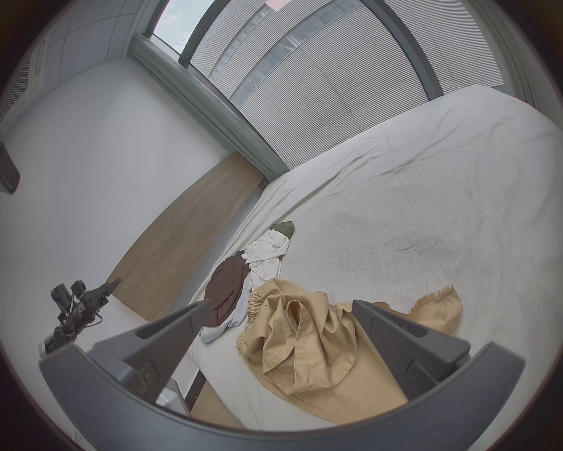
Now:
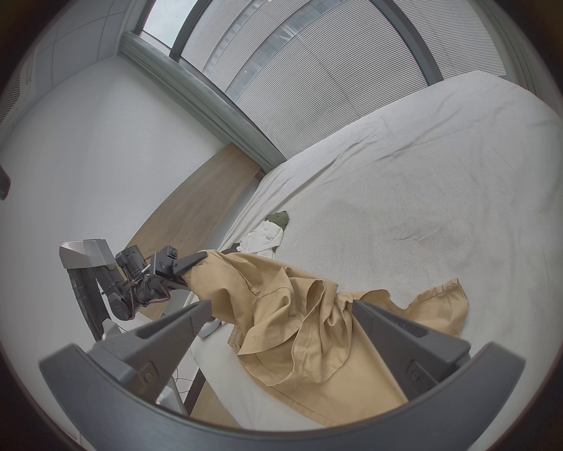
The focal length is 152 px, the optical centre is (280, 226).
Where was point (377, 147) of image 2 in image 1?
[379, 162]
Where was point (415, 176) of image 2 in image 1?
[414, 191]
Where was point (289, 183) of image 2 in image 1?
[293, 193]
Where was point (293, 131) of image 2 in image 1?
[297, 142]
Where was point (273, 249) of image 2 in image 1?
[279, 258]
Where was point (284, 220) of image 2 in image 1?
[290, 229]
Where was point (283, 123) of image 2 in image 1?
[288, 134]
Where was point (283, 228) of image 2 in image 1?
[289, 237]
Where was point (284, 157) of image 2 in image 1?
[287, 167]
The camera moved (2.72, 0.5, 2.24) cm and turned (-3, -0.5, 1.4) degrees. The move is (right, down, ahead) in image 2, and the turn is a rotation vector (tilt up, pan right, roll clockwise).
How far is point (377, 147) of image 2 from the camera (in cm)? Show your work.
In image 1: (379, 162)
Lens distortion: too large to triangulate
Depth ~ 45.3 cm
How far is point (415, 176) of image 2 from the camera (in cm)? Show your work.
In image 1: (414, 191)
Lens distortion: too large to triangulate
Depth ~ 27.7 cm
